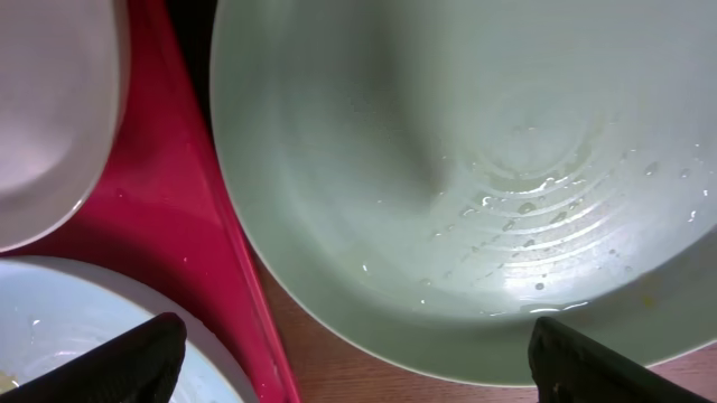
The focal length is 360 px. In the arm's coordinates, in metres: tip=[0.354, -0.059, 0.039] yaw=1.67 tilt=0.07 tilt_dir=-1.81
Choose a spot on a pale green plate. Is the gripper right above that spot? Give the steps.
Pale green plate: at (466, 144)
Where the gripper would land: (363, 242)
Gap right in the picture: about 0.034 m
Gap up in the picture: about 0.039 m
Picture right, in the arm's axes = (cos(yaw), sin(yaw)) = (cos(1.67), sin(1.67)) = (-0.099, 0.995)
Picture up, in the arm's axes = (-sin(yaw), cos(yaw)) = (-0.995, -0.099)
Move = gap right * picture right + gap up * picture up = 0.034 * (-0.099, 0.995) + 0.039 * (-0.995, -0.099) = (-0.042, 0.030) m
Goal = tip + move = (0.354, -0.059) + (-0.042, 0.030) = (0.312, -0.029) m
Length of the move = sqrt((-0.042)^2 + 0.030^2) = 0.052 m
Lined up (within 0.02 m)? 0.052 >= 0.02, so no
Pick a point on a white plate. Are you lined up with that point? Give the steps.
White plate: at (63, 45)
Where the gripper would land: (363, 242)
Gap right in the picture: about -0.095 m
Gap up in the picture: about 0.069 m
Picture right, in the arm's axes = (cos(yaw), sin(yaw)) = (cos(1.67), sin(1.67)) = (-0.099, 0.995)
Picture up, in the arm's axes = (-sin(yaw), cos(yaw)) = (-0.995, -0.099)
Move = gap right * picture right + gap up * picture up = -0.095 * (-0.099, 0.995) + 0.069 * (-0.995, -0.099) = (-0.059, -0.101) m
Goal = tip + move = (0.354, -0.059) + (-0.059, -0.101) = (0.295, -0.160) m
Length of the move = sqrt((-0.059)^2 + (-0.101)^2) = 0.117 m
Lined up (within 0.02 m)? 0.117 >= 0.02, so no
